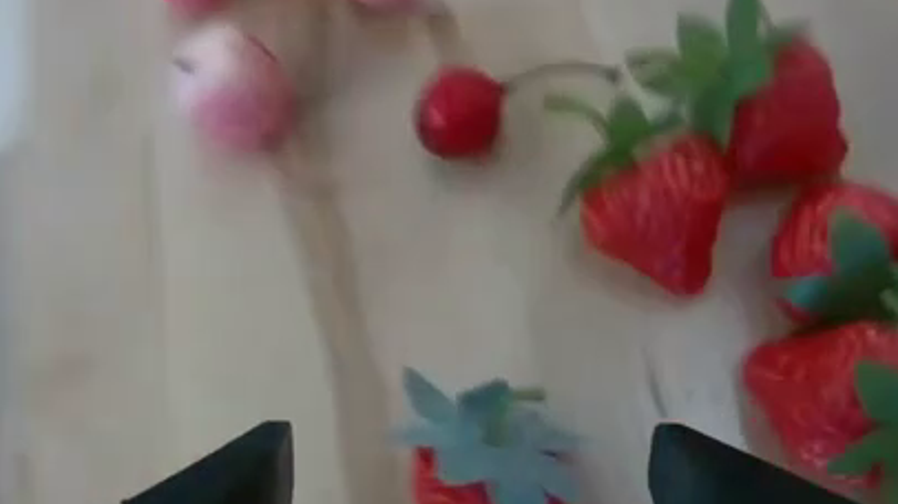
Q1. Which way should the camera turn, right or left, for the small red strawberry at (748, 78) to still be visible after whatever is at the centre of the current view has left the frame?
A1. Right

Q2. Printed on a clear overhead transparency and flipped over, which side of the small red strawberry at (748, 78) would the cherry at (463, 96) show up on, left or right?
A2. Right

